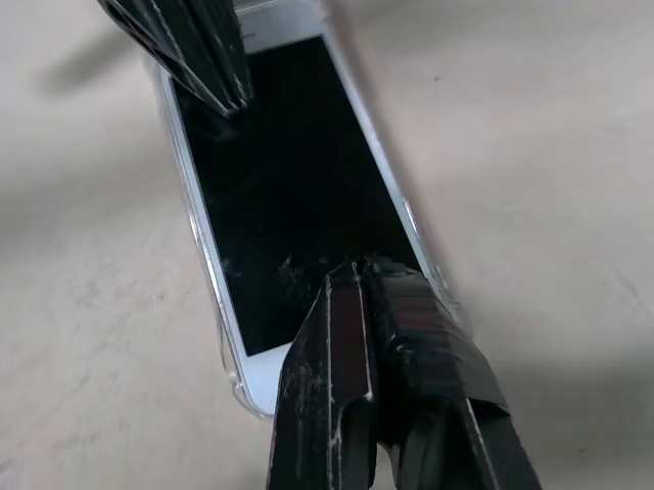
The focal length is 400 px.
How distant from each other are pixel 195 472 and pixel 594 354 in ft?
0.344

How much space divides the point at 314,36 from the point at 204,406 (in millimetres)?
113

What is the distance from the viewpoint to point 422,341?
6.2 centimetres

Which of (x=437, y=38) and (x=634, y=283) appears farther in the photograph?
(x=437, y=38)

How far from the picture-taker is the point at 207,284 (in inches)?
4.44

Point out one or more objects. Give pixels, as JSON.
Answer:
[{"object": "clear plastic phone case", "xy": [233, 376]}]

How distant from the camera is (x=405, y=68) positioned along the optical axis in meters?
0.122

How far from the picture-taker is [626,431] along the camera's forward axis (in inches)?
3.72

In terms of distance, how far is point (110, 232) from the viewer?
0.393 feet

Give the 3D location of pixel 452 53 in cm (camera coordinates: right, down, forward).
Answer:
(4.0, -5.8, 12.1)

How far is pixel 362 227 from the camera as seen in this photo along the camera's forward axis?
109 millimetres

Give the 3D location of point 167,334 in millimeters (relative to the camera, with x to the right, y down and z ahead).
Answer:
(-43, 25, 111)

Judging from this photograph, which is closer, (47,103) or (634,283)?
(634,283)

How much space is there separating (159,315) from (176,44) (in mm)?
71

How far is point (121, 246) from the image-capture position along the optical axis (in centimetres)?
11.8

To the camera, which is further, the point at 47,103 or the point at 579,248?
the point at 47,103

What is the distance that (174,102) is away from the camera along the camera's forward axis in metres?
0.124

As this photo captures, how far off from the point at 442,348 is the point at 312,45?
102mm
